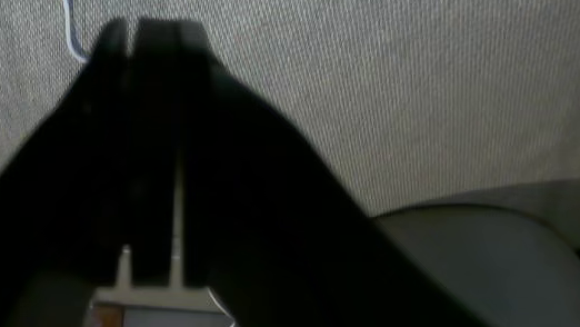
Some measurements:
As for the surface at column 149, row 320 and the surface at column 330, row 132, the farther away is the surface at column 149, row 320.
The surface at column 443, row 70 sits 85.4 cm from the camera.
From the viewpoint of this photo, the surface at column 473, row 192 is 109.4 cm away.
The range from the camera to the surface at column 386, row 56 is 82.0 cm.
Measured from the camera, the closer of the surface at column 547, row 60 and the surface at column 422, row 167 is the surface at column 547, row 60.
